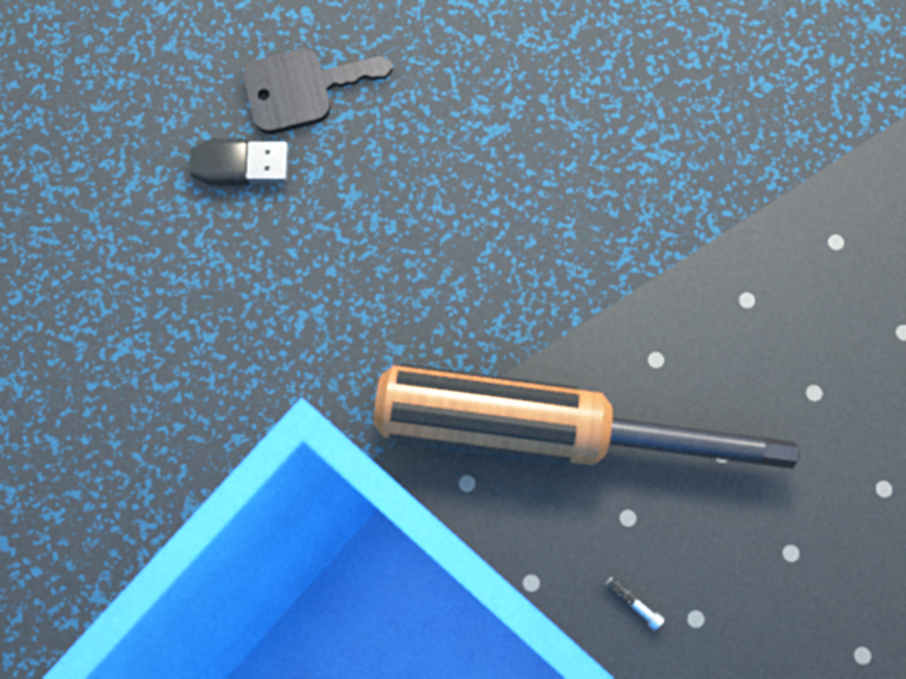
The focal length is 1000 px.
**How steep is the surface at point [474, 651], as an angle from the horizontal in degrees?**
approximately 0 deg

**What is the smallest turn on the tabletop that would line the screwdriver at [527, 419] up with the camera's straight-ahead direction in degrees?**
approximately 82 deg

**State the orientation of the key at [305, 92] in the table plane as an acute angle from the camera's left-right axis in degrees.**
approximately 15 deg

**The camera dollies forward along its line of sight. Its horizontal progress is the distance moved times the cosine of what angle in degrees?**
approximately 79 deg

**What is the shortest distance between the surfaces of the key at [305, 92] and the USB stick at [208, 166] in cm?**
approximately 0.5 cm

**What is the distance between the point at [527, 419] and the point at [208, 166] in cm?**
approximately 12.6 cm

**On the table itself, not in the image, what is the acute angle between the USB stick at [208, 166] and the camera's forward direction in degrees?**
approximately 90 deg

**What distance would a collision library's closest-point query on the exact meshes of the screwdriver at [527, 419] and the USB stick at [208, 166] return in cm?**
approximately 6.9 cm

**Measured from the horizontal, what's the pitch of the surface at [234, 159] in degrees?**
approximately 0 deg

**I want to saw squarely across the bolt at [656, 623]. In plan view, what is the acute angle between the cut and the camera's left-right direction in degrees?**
approximately 49 deg

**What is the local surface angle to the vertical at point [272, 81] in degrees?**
approximately 89 deg

